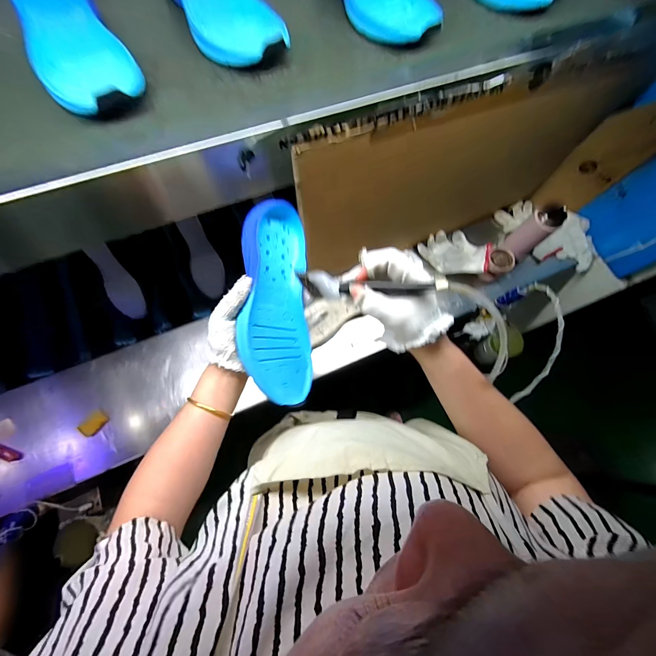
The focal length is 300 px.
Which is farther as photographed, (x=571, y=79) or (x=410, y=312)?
(x=571, y=79)

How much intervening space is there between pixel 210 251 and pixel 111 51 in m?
0.45

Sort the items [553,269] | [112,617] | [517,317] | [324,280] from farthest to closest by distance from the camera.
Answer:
1. [517,317]
2. [553,269]
3. [324,280]
4. [112,617]

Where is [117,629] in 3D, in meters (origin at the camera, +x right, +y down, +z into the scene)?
(-0.133, 0.191, 0.187)

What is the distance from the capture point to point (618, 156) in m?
0.66

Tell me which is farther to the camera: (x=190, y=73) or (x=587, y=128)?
(x=587, y=128)

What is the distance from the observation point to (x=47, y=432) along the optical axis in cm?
63.7

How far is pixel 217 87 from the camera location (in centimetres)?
37.0

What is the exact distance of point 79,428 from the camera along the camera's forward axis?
0.63 metres

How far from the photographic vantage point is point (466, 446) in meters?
0.29

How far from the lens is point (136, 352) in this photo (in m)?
0.68

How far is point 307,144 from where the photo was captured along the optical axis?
38.5cm

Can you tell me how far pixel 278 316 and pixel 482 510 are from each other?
0.972 feet

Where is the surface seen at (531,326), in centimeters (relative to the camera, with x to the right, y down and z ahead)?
(75.9, -0.5, 110.2)

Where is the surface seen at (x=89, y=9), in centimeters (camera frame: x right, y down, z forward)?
(-28.8, -38.6, 35.8)

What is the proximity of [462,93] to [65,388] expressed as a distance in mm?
937

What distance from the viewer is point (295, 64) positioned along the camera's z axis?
382 mm

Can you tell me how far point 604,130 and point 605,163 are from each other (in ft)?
0.28

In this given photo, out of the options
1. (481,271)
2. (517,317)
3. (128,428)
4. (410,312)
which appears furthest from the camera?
(517,317)

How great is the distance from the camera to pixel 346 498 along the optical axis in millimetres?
211

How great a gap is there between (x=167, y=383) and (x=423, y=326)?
59.5 centimetres

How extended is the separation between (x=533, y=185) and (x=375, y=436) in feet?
2.88

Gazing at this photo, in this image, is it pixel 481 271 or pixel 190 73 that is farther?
pixel 481 271
